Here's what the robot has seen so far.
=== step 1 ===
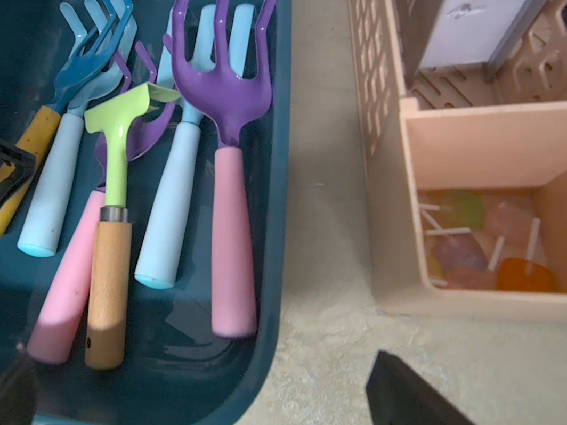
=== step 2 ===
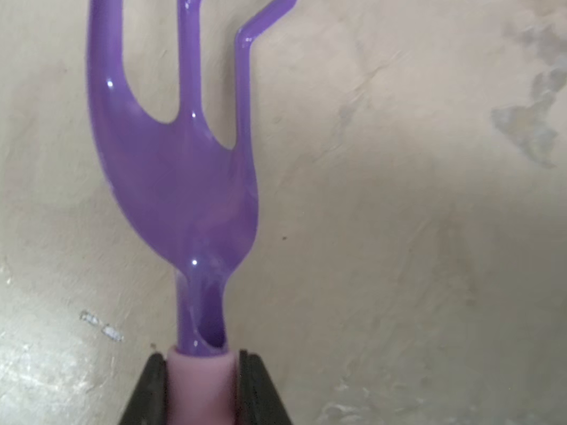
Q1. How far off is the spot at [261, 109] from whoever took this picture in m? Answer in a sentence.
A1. The spot at [261, 109] sits 0.145 m from the camera.

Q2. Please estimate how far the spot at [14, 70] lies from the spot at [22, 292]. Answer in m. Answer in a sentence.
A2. From the spot at [14, 70] to the spot at [22, 292] it is 0.078 m.

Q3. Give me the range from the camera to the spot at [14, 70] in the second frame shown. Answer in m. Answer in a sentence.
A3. The spot at [14, 70] in the second frame shown lies at roughly 0.113 m from the camera.

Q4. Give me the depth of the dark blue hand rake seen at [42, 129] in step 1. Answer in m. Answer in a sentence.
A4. The distance between the camera and the dark blue hand rake seen at [42, 129] in step 1 comes out to 0.244 m.

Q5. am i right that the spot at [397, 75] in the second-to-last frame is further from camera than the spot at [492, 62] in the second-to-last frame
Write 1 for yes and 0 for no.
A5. 0

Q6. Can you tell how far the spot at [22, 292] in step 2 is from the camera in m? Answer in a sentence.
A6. From the lens, the spot at [22, 292] in step 2 is about 0.115 m away.

